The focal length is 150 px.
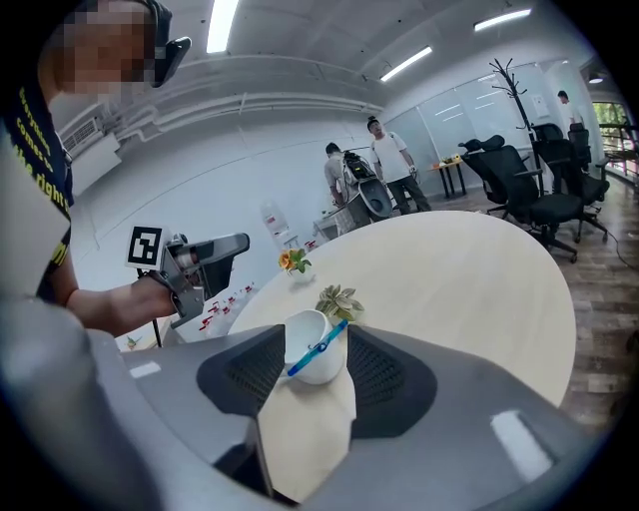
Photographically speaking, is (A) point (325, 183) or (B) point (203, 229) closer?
(B) point (203, 229)

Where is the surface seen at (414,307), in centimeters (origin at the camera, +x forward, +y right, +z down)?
(25.2, 18.6, 10.5)

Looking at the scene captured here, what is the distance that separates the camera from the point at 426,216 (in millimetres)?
583

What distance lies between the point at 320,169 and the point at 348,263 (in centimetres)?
257.3

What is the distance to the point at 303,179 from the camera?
2392 millimetres

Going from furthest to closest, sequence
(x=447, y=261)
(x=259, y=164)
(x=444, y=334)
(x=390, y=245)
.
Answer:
(x=259, y=164), (x=390, y=245), (x=447, y=261), (x=444, y=334)

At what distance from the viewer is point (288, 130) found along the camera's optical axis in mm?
2220

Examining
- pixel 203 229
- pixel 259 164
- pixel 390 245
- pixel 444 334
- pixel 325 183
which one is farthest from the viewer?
pixel 325 183

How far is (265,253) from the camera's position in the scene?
2.144m

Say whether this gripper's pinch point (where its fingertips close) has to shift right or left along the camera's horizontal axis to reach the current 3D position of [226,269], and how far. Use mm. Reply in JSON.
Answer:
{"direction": "left", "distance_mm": 159}

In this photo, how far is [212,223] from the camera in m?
1.760

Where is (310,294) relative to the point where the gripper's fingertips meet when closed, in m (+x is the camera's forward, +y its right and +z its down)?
(0.369, -0.020, 0.081)

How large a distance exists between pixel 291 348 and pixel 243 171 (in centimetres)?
240.5

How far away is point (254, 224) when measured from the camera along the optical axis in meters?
2.045

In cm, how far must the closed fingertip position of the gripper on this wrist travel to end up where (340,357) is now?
15.2

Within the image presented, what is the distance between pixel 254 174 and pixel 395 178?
2.101 m

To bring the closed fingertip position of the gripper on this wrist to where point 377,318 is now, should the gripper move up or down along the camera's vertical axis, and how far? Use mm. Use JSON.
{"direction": "down", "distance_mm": 78}

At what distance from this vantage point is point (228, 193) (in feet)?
6.024

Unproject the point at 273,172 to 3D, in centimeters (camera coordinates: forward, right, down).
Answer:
(213.6, -70.5, -127.1)

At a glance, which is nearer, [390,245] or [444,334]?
[444,334]

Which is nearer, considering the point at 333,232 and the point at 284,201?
the point at 284,201

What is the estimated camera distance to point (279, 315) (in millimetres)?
442

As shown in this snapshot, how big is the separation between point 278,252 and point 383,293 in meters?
2.063

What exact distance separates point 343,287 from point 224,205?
82.53 inches

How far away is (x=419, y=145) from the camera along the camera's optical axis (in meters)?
2.949

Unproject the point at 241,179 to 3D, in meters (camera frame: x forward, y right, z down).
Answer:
(1.910, -1.112, -1.074)

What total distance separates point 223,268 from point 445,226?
666 mm
